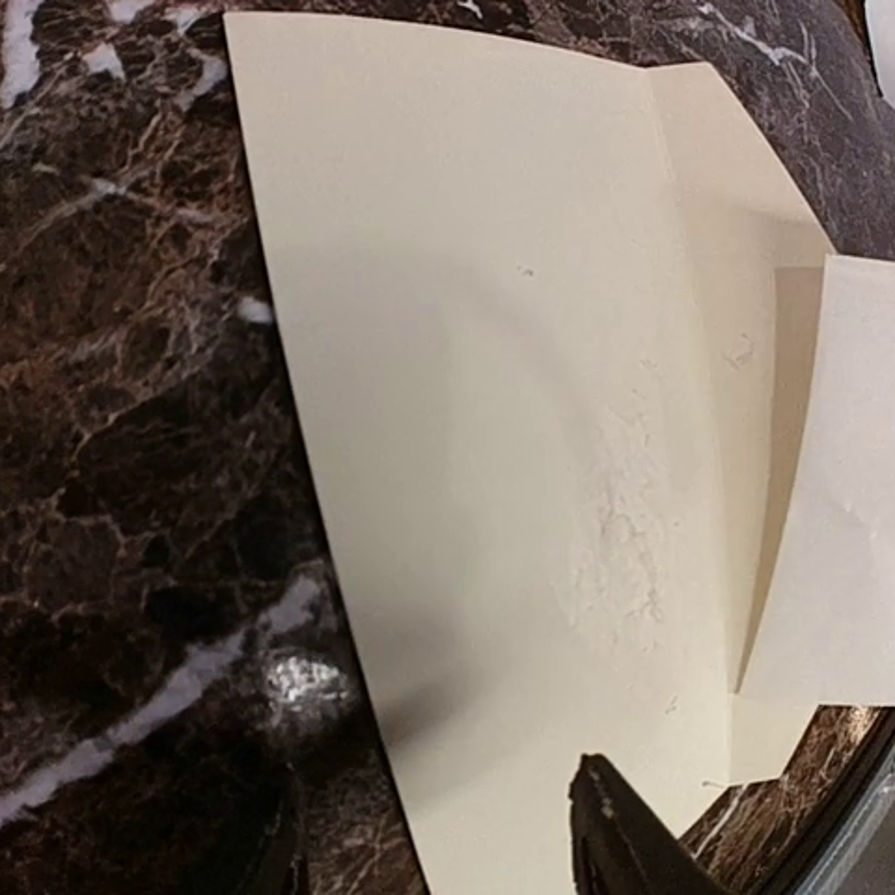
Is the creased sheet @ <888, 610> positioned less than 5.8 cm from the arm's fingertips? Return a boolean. false
